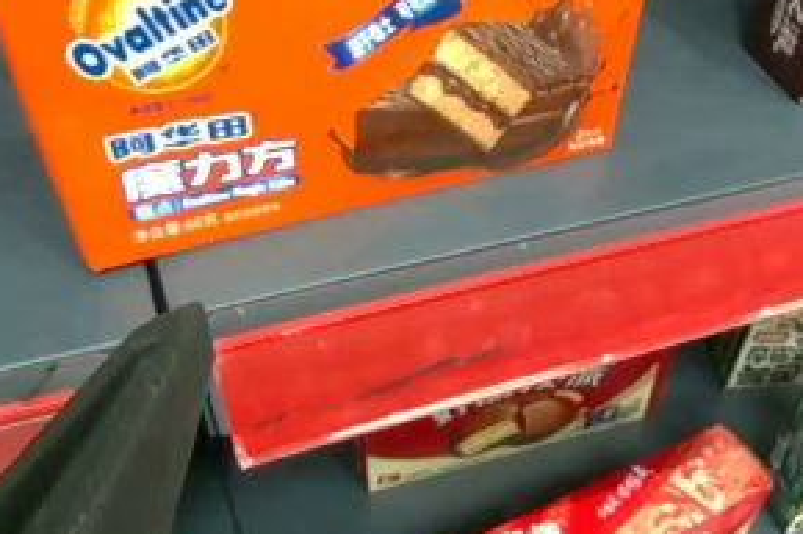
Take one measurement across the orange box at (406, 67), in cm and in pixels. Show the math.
Real span ≈ 16.8 cm
Opposite edges: (12, 67), (627, 67)
Apparent span = 627 - 12 = 615 px
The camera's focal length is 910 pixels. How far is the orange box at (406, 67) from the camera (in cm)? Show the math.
Distance = focal length * real span / apparent span = 910 * 16.8 / 615 = 24.9 cm
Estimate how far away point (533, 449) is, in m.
0.694
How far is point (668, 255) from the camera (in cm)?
29.3
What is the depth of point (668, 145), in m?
0.307
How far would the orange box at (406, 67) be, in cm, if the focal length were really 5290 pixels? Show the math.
Distance = focal length * real span / apparent span = 5290 * 16.8 / 615 = 144.5 cm
